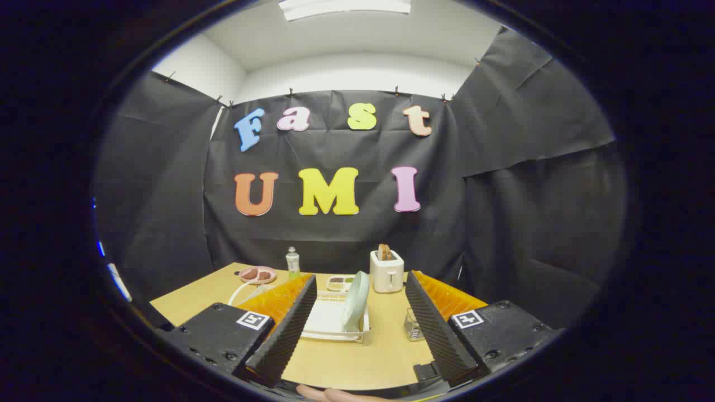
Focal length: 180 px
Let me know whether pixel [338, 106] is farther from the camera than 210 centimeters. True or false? false
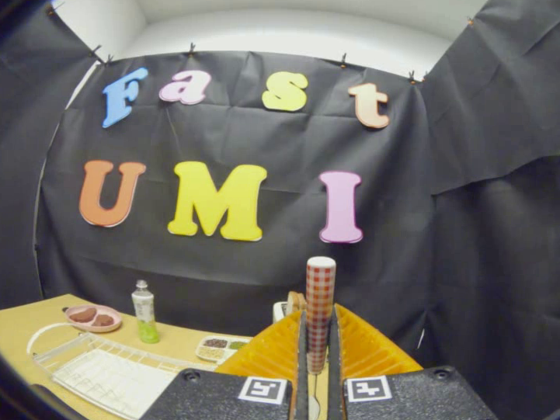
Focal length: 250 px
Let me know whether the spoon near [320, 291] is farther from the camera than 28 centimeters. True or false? false
